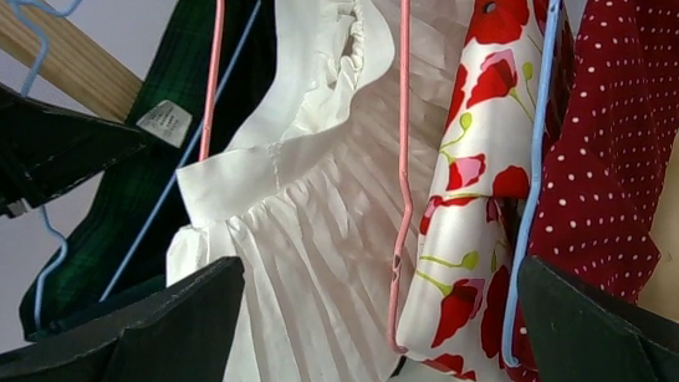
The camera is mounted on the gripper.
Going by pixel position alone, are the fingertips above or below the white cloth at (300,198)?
below
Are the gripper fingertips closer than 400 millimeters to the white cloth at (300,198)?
yes
